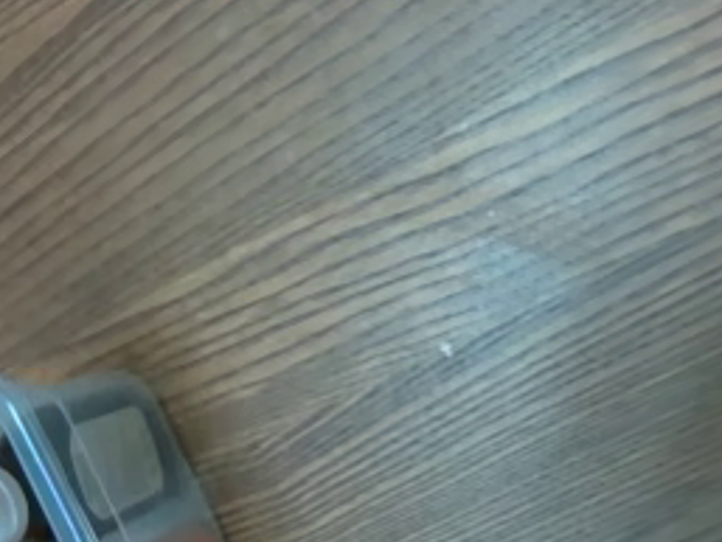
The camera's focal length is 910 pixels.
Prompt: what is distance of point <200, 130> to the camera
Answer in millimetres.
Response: The camera sees point <200, 130> at a depth of 373 millimeters.

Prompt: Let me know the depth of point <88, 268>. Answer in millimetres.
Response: The scene depth at point <88, 268> is 388 millimeters.

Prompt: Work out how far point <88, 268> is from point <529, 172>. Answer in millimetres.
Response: The distance from point <88, 268> to point <529, 172> is 186 millimeters.

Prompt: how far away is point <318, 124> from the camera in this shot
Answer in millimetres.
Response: In camera coordinates, point <318, 124> has a depth of 358 millimeters.

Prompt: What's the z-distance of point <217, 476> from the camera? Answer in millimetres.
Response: The depth of point <217, 476> is 375 millimeters.

